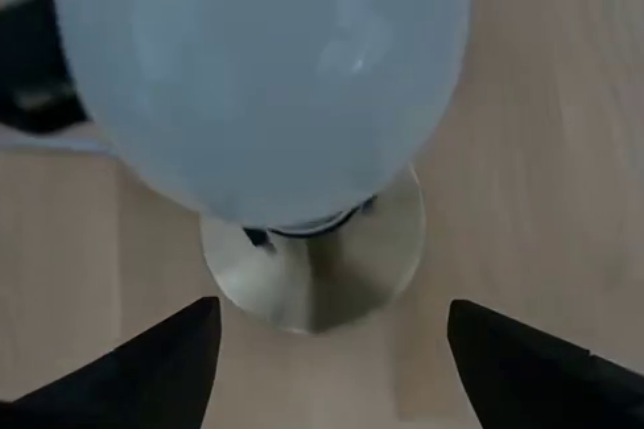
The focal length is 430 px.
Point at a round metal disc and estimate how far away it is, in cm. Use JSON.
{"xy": [309, 283], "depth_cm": 20.7}
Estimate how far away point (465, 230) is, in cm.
20.0
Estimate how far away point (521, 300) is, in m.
0.19
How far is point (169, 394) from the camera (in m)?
0.07
